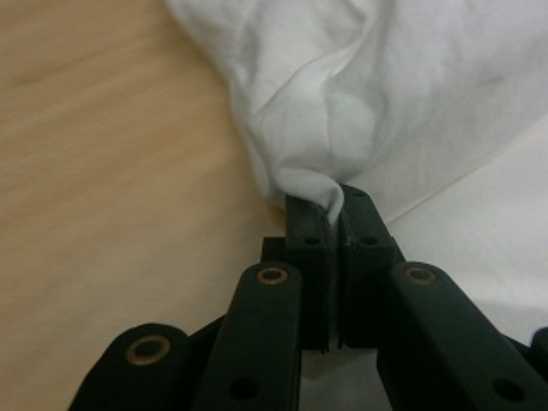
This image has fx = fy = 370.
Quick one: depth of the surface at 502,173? 11.0 cm.
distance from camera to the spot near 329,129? 11.5 cm.
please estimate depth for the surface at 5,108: 15.2 cm.
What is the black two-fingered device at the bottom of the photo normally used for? It is normally used for grasping and holding objects.
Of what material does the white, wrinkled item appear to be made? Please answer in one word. Fabric
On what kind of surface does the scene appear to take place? A light wood-grain surface
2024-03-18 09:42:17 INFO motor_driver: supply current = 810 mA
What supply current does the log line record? The log line records a supply current of 810 mA.
